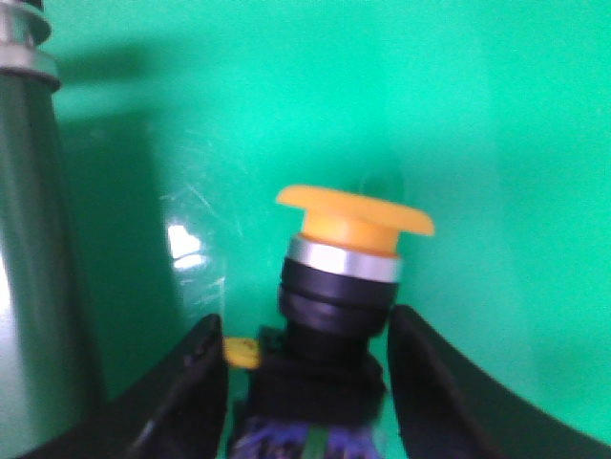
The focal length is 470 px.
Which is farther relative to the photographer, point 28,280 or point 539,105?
point 539,105

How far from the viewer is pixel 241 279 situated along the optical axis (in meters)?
0.161

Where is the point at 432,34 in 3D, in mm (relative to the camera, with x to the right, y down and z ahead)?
(47, -66, 172)

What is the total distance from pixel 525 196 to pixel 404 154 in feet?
0.157

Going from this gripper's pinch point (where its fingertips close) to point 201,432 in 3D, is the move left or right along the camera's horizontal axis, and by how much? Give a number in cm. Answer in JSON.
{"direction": "left", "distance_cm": 2.2}

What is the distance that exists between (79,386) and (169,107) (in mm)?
96

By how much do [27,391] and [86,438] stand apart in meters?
0.036

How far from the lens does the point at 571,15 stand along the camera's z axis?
0.177 meters

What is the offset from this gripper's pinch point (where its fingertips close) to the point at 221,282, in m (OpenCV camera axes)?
(-0.031, -0.010, 0.044)

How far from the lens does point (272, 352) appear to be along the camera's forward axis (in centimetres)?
10.6

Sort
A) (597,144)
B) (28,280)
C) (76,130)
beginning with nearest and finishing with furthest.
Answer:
(28,280)
(76,130)
(597,144)

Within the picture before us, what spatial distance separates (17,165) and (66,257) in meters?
0.021

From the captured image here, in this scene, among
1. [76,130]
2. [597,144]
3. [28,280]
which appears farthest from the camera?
[597,144]

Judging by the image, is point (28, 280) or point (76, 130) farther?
point (76, 130)

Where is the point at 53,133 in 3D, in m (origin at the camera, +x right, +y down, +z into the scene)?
(-0.054, -0.019, 0.104)

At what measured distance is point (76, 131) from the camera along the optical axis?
157 millimetres

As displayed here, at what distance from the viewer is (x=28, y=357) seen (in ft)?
0.304

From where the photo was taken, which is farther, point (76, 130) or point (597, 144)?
point (597, 144)

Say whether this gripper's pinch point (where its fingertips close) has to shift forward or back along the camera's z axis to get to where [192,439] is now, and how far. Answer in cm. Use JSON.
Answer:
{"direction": "back", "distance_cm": 3.4}

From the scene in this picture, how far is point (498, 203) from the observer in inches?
6.79

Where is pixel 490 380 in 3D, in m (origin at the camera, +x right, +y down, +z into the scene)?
(0.032, 0.028, 0.081)

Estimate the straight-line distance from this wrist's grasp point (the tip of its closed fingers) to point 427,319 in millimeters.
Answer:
66

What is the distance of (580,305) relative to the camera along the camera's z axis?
0.572ft

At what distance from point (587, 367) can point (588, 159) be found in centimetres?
7.7

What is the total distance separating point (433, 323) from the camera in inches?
6.62

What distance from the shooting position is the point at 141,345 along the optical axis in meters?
0.157

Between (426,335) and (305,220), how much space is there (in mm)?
38
